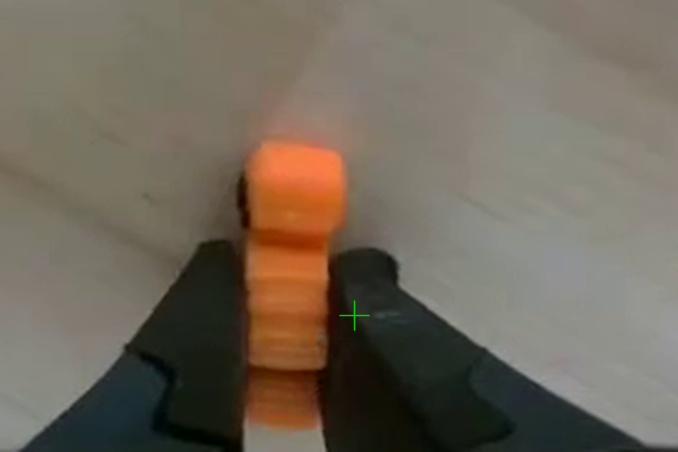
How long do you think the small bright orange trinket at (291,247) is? roughly 3.5 cm
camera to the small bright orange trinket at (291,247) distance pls roughly 10.0 cm
